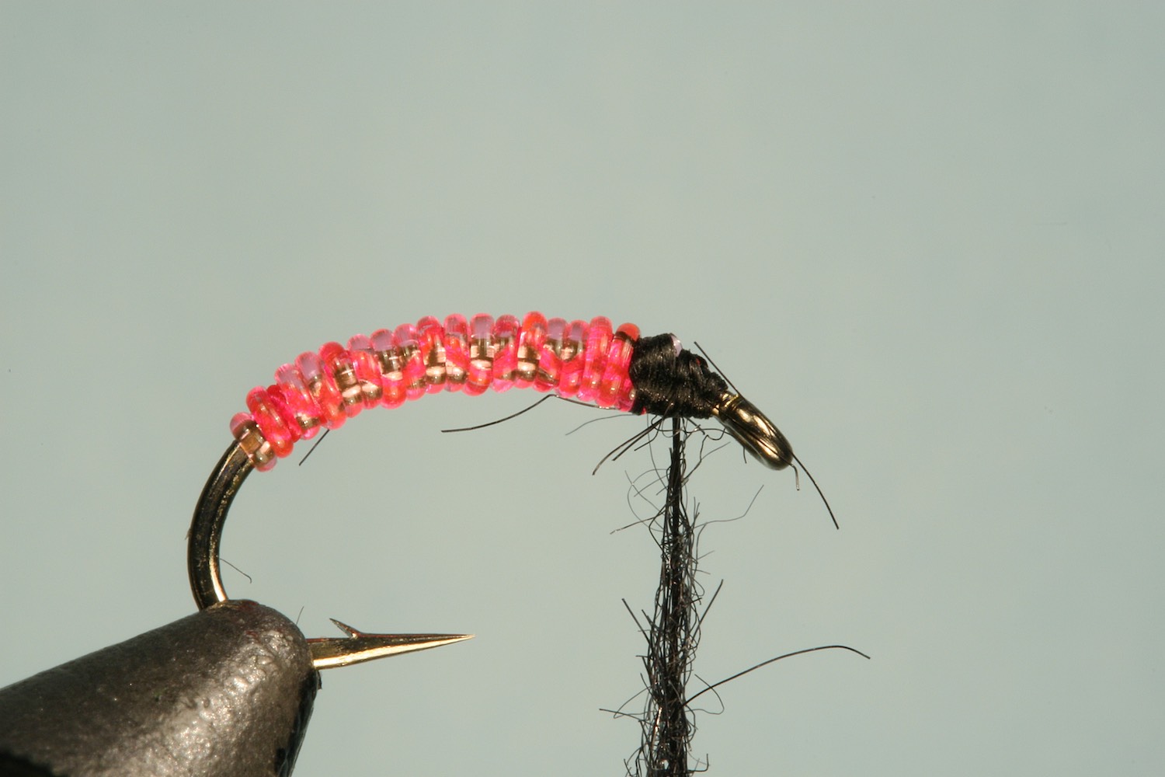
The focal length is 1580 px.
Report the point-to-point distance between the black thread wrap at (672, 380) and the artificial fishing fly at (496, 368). 4 millimeters
